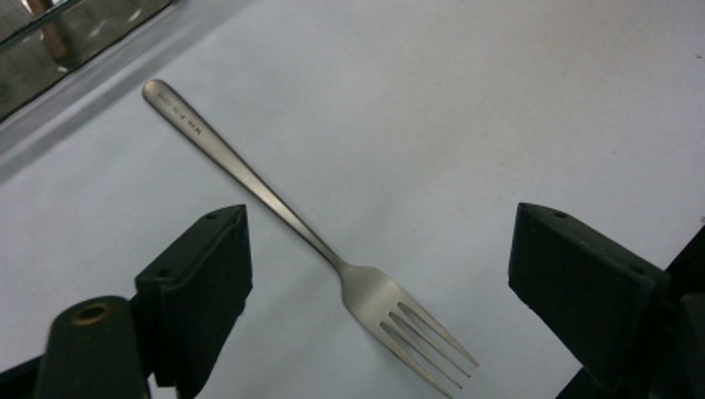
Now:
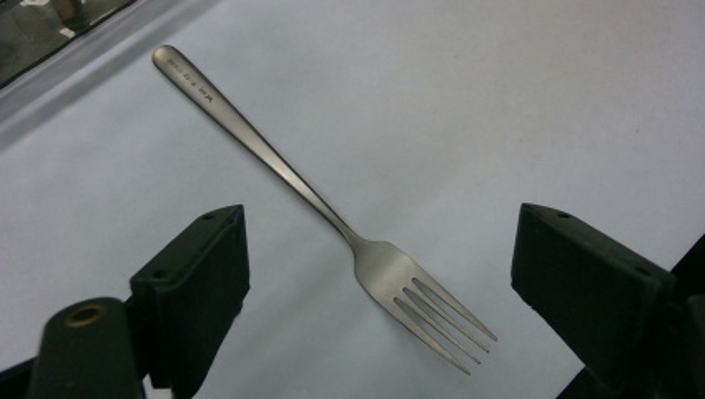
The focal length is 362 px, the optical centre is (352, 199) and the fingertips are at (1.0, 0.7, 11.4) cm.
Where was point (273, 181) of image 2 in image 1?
[262, 211]
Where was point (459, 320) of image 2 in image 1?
[442, 344]
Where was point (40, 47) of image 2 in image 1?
[33, 85]
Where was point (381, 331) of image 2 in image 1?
[368, 355]
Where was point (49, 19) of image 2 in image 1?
[41, 58]
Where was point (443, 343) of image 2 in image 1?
[426, 367]
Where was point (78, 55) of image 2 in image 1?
[70, 91]
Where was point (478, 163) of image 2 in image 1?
[460, 188]
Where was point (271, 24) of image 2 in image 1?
[258, 55]
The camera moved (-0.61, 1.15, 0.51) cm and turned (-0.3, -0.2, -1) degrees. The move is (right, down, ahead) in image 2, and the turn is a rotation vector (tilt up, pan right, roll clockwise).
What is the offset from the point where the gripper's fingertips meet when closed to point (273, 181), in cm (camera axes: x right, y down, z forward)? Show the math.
In image 1: (262, 211)
Lens distortion: small
Without the rotation = (262, 211) rotated by (0.3, 0.2, 1) degrees = (263, 208)
Parallax in y = 208 - 181 = 27 px
Pixels from centre = 208 - 199 = 9 px
Depth = (focal length * move down - pixels from centre * move ahead) / parallax = (362 * 1.15 - 9 * 0.51) / 27 = (416.3 - 4.59) / 27 = 411.71 / 27 = 15.2 cm
Right of the camera = (x - centre x) * depth / focal length = (273 - 352) * 15.2 / 362 = -3.3 cm
Down from the camera = (y - centre y) * depth / focal length = (181 - 199) * 15.2 / 362 = -0.8 cm
From the fingertips = (right, down, depth) - fingertips = (-3.3, -0.8, 15.2) - (1.0, 0.7, 11.4) = (-4.3, -1.5, 3.8) cm
Would closing now pinch that exact spot? no
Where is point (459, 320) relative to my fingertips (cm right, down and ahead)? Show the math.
In image 1: (442, 344)
Lens distortion: small
Without the rotation = (442, 344) rotated by (0.3, 0.2, 1) degrees = (441, 343)
Parallax in y = 343 - 320 = 23 px
Pixels from centre = 343 - 199 = 144 px
Depth = (focal length * move down - pixels from centre * move ahead) / parallax = (362 * 1.15 - 144 * 0.51) / 23 = (416.3 - 73.44) / 23 = 342.86 / 23 = 14.9 cm
Right of the camera = (x - centre x) * depth / focal length = (459 - 352) * 14.9 / 362 = 4.4 cm
Down from the camera = (y - centre y) * depth / focal length = (320 - 199) * 14.9 / 362 = 5.0 cm
From the fingertips = (right, down, depth) - fingertips = (4.4, 5.0, 14.9) - (1.0, 0.7, 11.4) = (3.4, 4.3, 3.5) cm
Would closing now pinch that exact spot? no
